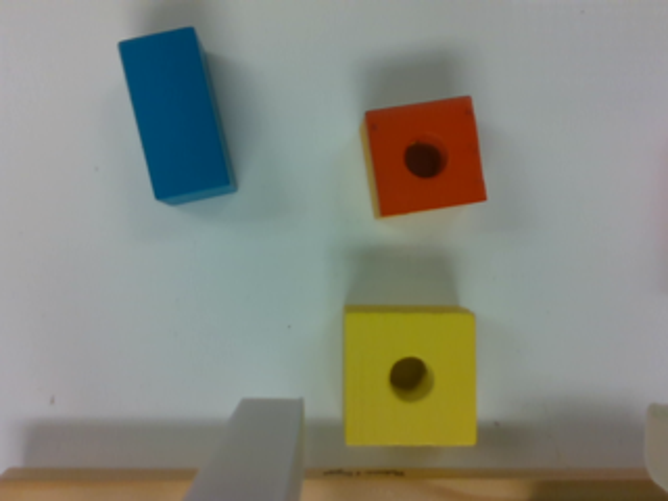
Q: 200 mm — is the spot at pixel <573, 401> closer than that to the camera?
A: no
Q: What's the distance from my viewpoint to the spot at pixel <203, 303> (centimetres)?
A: 26.9 cm
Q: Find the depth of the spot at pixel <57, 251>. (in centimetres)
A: 26.8 cm
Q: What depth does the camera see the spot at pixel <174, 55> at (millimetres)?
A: 240 mm
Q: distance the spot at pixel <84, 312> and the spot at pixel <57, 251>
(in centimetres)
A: 2.7 cm
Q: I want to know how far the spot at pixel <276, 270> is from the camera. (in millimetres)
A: 270 mm
